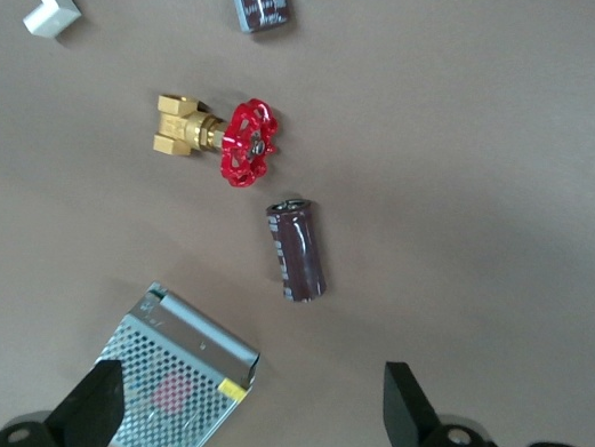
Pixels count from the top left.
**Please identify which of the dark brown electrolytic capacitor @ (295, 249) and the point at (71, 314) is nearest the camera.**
the dark brown electrolytic capacitor @ (295, 249)

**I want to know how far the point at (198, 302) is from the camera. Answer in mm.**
328 mm

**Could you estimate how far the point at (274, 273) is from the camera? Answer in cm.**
31.4 cm

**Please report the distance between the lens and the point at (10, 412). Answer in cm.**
38.2 cm

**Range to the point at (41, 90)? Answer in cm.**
29.0 cm

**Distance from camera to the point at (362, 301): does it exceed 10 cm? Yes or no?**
yes

